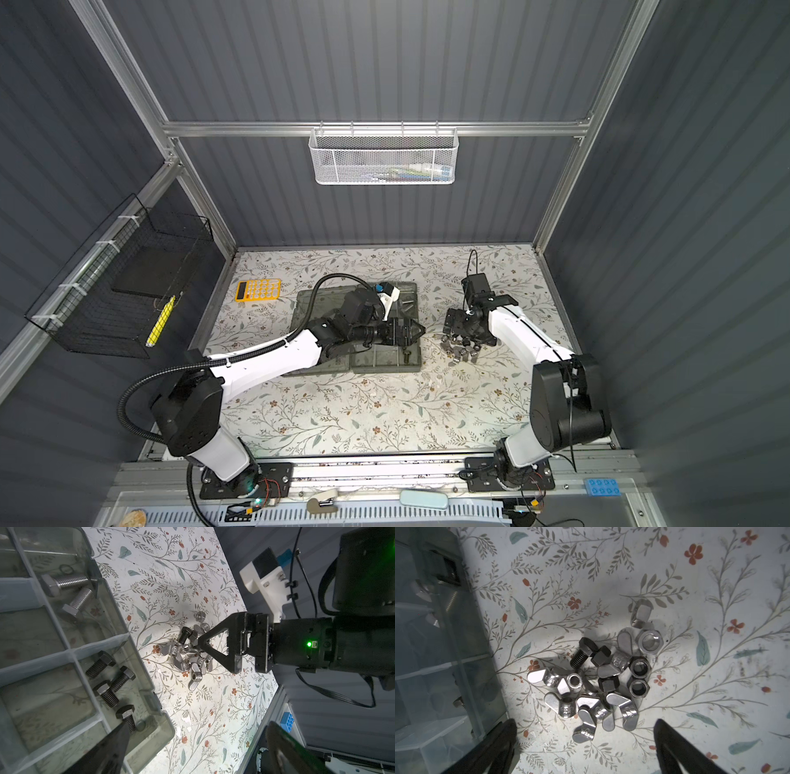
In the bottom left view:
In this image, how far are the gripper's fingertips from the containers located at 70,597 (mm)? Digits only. 240
